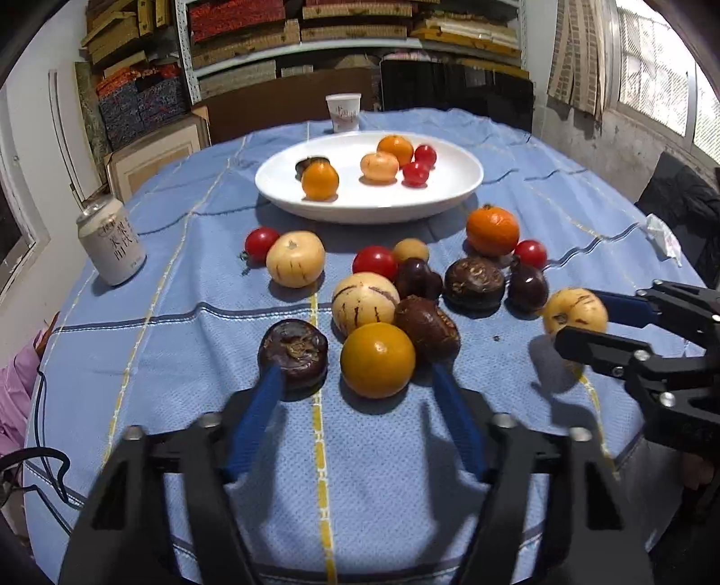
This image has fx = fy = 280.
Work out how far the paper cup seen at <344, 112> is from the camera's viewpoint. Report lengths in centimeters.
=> 46.2 cm.
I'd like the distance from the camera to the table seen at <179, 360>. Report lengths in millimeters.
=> 159 mm.
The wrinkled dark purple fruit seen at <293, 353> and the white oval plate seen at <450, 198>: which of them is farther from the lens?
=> The white oval plate.
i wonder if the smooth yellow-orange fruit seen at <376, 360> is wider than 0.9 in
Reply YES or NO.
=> YES.
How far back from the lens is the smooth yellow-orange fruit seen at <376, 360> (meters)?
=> 0.120 m.
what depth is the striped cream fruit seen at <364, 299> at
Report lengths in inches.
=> 5.8 in.
